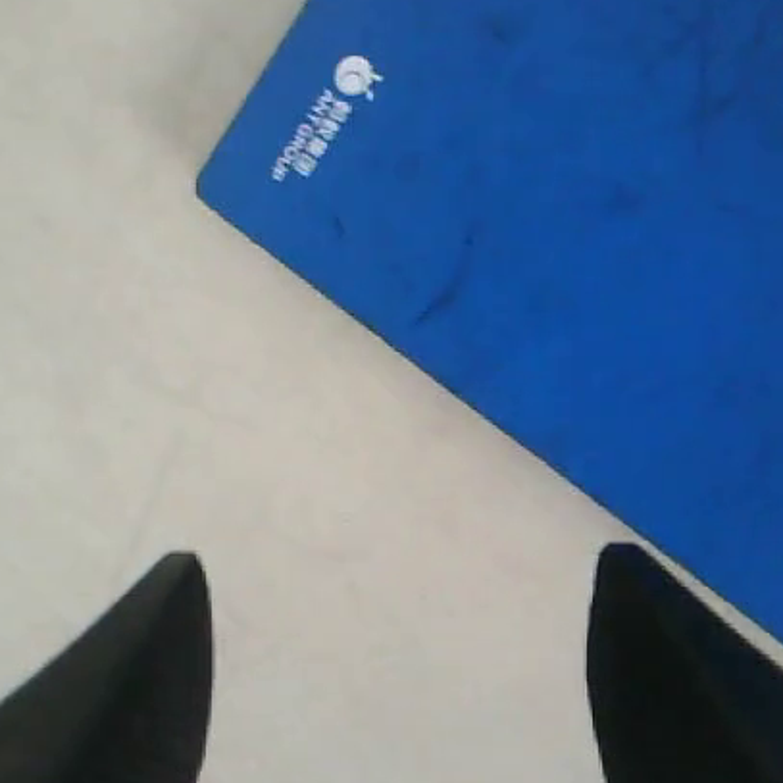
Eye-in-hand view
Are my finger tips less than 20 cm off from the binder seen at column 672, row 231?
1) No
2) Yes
2
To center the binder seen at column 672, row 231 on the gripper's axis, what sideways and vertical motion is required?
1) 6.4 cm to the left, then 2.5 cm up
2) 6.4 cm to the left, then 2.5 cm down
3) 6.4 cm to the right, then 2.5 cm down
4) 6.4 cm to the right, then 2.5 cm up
4
